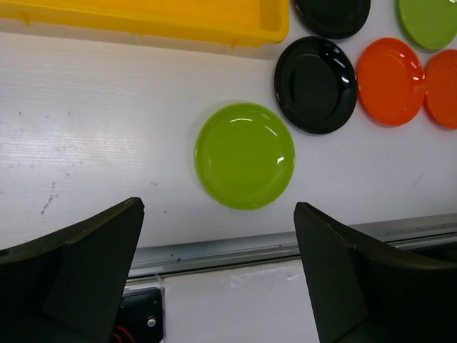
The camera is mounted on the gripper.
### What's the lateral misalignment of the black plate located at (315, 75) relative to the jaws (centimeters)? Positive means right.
14.1

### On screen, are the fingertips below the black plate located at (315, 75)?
Yes

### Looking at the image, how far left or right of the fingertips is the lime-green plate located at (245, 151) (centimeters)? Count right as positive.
2.9

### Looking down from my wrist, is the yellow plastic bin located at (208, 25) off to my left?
Yes

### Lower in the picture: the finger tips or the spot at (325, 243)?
The spot at (325, 243)

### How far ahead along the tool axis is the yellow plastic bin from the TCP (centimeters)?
26.6

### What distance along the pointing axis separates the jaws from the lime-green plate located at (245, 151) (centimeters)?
20.2

